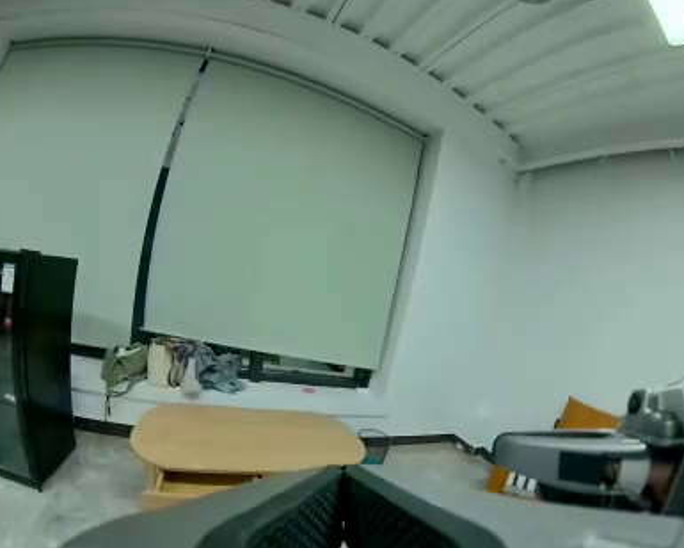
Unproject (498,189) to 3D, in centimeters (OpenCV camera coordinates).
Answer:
(138.0, -79.4, 224.2)

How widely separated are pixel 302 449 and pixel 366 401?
97.3 cm

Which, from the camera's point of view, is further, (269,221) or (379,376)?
(379,376)

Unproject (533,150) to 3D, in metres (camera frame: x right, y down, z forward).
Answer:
(1.736, -1.200, 2.159)

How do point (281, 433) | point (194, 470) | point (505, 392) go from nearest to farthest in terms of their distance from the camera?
point (194, 470), point (281, 433), point (505, 392)

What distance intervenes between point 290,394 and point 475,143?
2.46 m

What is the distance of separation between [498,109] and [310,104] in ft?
4.93

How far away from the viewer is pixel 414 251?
1931mm

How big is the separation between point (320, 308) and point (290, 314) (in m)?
0.21

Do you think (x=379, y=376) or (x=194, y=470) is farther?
(x=379, y=376)

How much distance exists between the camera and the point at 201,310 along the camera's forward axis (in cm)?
156.6

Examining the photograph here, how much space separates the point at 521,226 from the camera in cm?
224.4

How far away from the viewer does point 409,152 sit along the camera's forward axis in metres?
2.10

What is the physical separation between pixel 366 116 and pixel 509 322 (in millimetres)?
2031

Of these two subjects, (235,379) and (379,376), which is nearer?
(235,379)

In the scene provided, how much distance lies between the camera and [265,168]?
1.70 m

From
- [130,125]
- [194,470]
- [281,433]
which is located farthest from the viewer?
[130,125]

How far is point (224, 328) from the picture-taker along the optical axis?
1.61 m

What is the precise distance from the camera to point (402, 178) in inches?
81.04

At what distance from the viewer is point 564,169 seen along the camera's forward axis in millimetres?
1989

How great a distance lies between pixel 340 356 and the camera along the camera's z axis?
1.84 meters

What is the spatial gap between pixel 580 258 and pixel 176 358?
288.2 cm

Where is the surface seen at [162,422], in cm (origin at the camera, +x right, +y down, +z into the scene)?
(-72.2, 56.3, 83.3)
